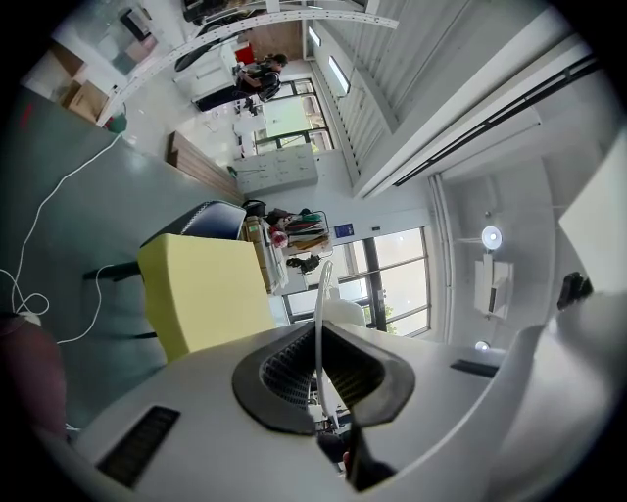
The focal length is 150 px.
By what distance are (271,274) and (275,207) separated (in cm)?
183.3

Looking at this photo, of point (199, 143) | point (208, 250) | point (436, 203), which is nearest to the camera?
point (208, 250)

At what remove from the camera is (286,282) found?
8.653 ft

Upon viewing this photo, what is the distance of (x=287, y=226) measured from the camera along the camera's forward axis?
9.659ft

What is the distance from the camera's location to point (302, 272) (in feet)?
10.748

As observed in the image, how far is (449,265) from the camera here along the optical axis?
335.5 centimetres

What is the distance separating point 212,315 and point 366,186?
3153mm

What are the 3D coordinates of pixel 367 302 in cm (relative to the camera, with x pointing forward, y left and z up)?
(396.3, -149.4, -149.9)

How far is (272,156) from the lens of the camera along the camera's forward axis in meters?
2.993

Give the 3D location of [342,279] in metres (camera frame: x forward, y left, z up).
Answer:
(3.889, -0.723, -0.805)

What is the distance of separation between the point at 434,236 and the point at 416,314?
2.525m

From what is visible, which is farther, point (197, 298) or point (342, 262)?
point (342, 262)

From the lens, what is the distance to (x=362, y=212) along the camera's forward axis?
3.566 meters

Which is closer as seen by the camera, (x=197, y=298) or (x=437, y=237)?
(x=197, y=298)

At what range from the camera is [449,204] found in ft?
10.562

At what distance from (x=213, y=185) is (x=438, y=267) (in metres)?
5.660

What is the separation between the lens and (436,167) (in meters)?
2.798

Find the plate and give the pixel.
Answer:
(319,305)
